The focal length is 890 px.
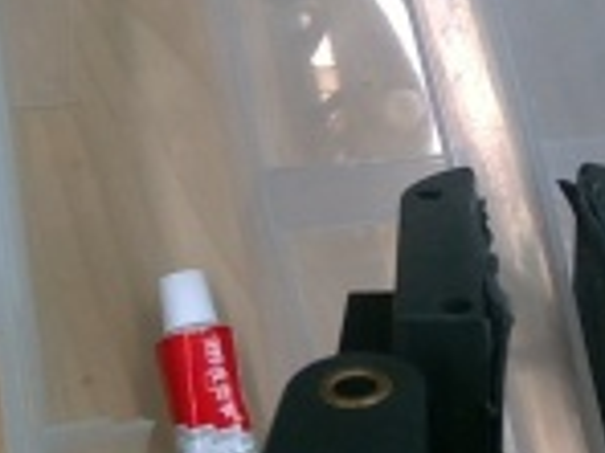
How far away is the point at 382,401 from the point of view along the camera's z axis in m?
0.070

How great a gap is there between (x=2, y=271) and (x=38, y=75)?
0.139 metres

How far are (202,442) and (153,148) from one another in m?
0.098

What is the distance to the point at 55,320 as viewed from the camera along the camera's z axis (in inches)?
10.42

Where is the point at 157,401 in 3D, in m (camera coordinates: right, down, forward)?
(-0.039, 0.049, 0.261)

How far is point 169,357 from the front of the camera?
246 mm

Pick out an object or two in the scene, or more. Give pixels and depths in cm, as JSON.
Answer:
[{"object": "red-and-white tube", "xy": [202, 397], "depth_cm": 24.0}]

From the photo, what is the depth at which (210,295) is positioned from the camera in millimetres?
257

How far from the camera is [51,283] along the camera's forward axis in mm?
269

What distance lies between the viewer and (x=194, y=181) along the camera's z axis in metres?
0.288

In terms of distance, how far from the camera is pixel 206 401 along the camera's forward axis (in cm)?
24.0

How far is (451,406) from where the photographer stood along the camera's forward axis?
0.260ft

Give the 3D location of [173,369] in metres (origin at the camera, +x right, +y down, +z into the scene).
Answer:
(-0.032, 0.037, 0.245)
